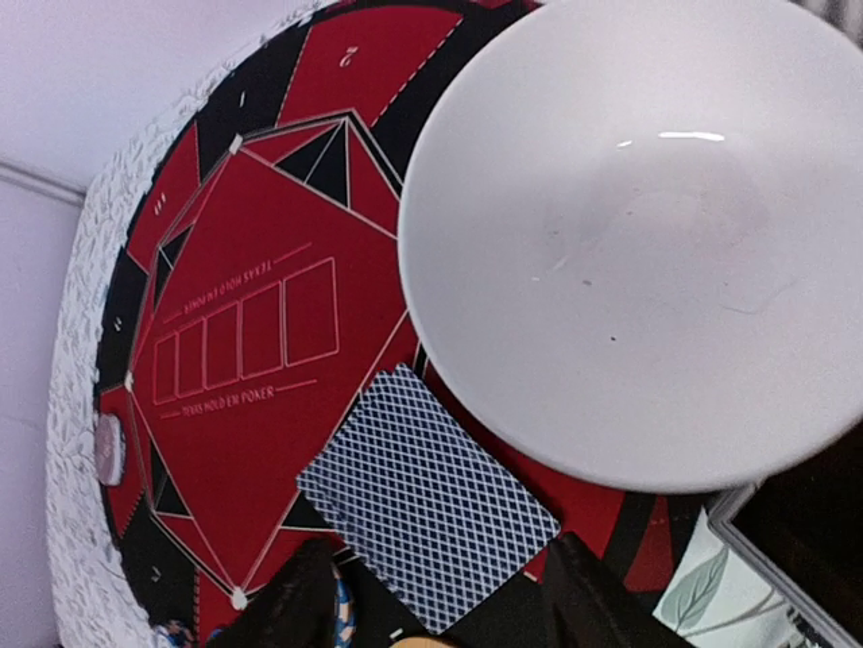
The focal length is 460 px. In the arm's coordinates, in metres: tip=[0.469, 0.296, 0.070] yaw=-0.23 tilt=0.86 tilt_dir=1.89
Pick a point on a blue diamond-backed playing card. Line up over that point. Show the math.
Blue diamond-backed playing card: pixel (436, 516)
Where the gripper would land: (525, 518)
Error right in the picture ≈ -0.033 m
Error up in the picture ≈ 0.000 m
Picture right, in the arm's axes = (cos(yaw), sin(yaw)) = (cos(-0.23), sin(-0.23)) = (0.974, -0.228)
Picture up, in the arm's axes = (-sin(yaw), cos(yaw)) = (0.228, 0.974)
Move = error right · picture right + error up · picture up = -0.033 · (0.974, -0.228) + 0.000 · (0.228, 0.974) = (-0.032, 0.008) m
Goal = tip + move = (0.469, 0.296) + (-0.032, 0.008) = (0.437, 0.304) m
Distance to move = √((-0.032)² + 0.008²) = 0.033 m
Lined up before the move (within 0.02 m)? 0.033 ≥ 0.02, so no
